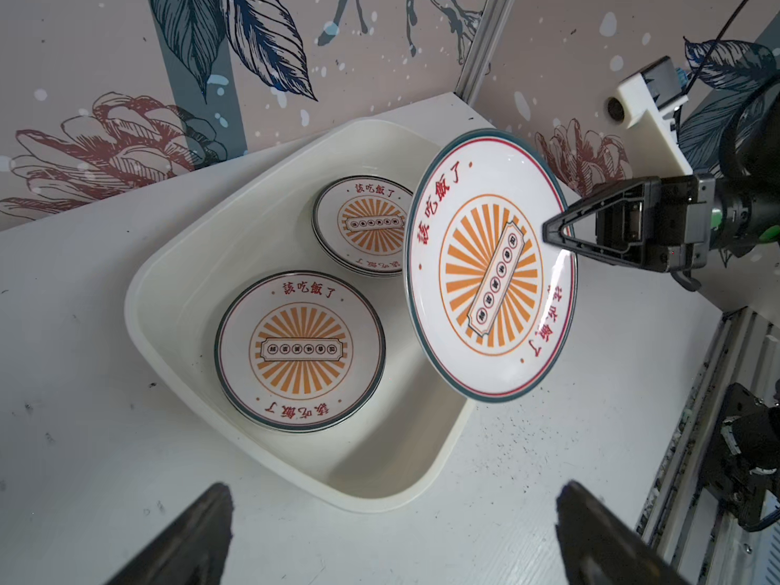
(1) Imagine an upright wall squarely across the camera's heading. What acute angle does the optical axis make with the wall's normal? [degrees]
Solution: Approx. 53 deg
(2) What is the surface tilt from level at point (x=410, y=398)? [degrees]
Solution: Approx. 2 deg
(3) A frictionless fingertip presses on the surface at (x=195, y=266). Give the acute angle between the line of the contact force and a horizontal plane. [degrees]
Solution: Approx. 7 deg
